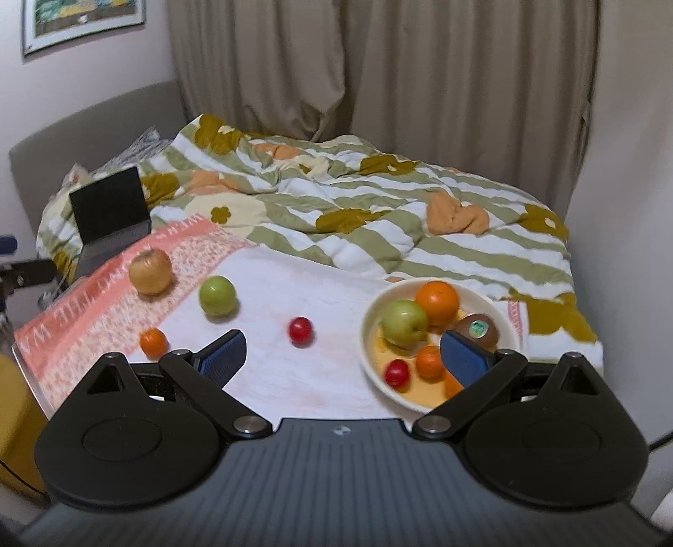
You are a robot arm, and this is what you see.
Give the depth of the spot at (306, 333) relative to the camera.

It's 36.6 centimeters away.

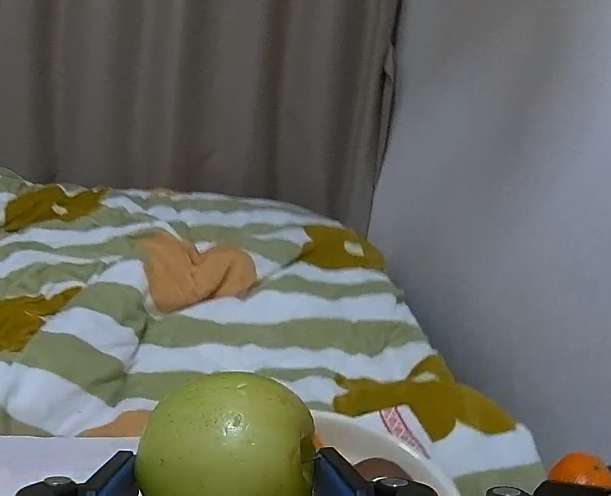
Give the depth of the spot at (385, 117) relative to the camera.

It's 133.6 centimeters away.

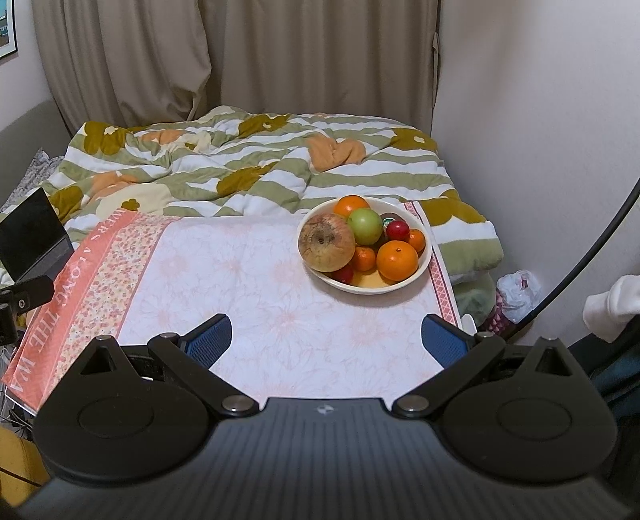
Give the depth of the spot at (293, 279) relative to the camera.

It's 42.3 centimeters away.

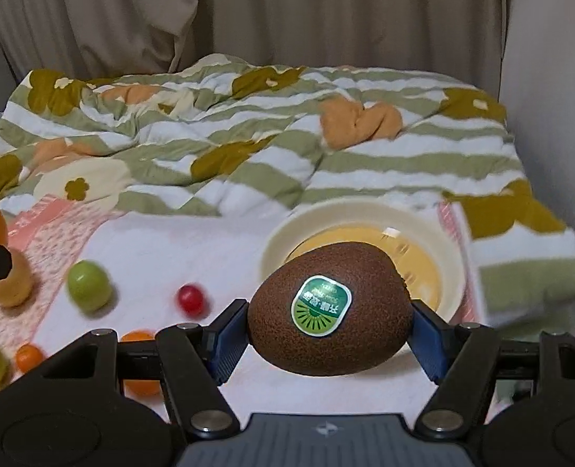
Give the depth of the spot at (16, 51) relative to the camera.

It's 134.8 centimeters away.

